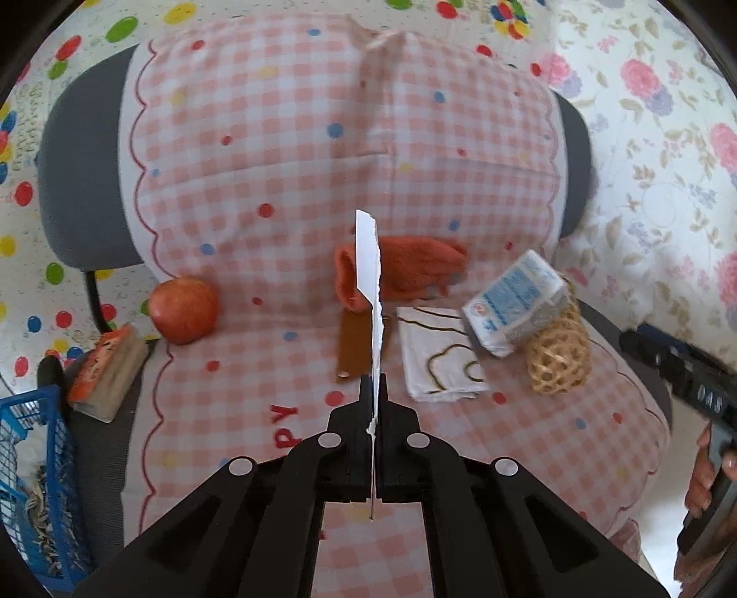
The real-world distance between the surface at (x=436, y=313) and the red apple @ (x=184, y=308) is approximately 26.9 centimeters.
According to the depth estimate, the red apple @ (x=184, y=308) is 24.4 centimeters from the camera.
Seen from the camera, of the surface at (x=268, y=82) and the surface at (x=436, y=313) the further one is the surface at (x=436, y=313).
